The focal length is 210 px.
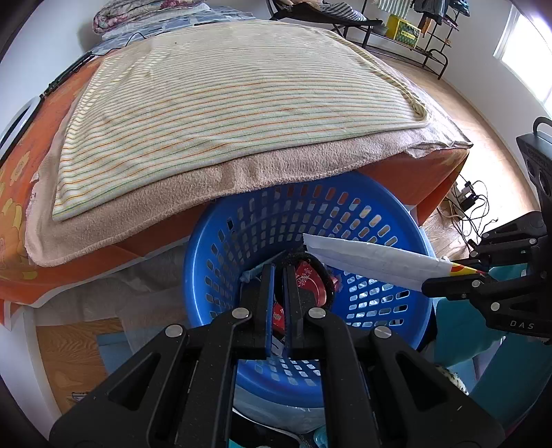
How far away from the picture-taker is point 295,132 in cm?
16.9

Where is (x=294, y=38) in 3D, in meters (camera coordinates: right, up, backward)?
(0.037, 0.372, -0.324)

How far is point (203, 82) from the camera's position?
19.1 cm

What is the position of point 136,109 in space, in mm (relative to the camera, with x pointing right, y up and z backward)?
(-144, 110, -162)

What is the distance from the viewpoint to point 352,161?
0.18m

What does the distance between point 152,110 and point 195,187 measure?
0.11 meters

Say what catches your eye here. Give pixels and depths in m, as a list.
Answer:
- striped blanket (224, 103): 0.178 m
- blue perforated basket (207, 254): 0.197 m
- long white wrapper (372, 261): 0.159 m

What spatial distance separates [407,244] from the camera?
0.705 feet

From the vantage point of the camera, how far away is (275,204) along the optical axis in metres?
0.28

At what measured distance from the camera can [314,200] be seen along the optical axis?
285 mm

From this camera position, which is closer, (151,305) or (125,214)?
(125,214)

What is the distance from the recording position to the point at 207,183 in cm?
13.8

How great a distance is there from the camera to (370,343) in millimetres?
62

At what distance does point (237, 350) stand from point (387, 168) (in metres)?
0.27

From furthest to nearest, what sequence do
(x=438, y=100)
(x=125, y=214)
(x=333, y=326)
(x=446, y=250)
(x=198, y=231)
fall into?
(x=438, y=100), (x=446, y=250), (x=198, y=231), (x=125, y=214), (x=333, y=326)

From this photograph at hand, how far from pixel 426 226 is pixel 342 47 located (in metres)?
0.54

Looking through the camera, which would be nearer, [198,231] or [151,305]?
[198,231]

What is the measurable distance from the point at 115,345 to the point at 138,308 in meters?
0.12
